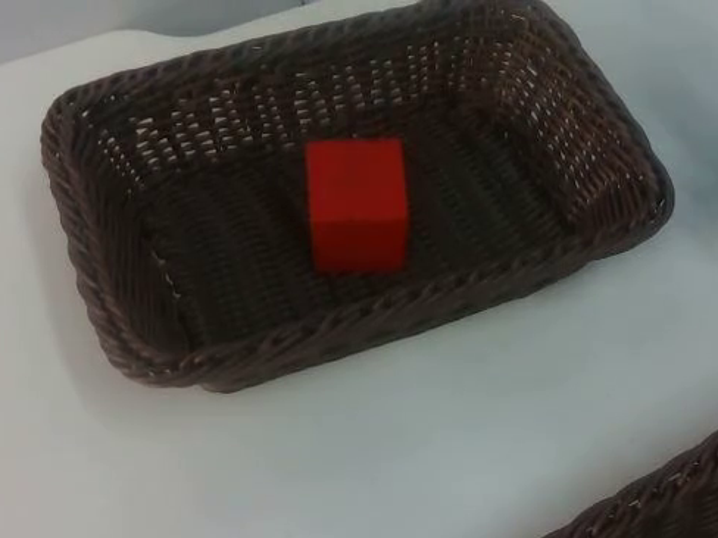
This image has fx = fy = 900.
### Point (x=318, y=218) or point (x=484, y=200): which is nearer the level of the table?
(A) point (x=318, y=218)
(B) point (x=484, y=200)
B

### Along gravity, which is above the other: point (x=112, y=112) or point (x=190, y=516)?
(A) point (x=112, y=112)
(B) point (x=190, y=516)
A

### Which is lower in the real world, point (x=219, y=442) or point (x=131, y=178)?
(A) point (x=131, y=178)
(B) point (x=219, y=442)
B

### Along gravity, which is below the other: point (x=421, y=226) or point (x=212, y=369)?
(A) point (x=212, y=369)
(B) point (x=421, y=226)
B

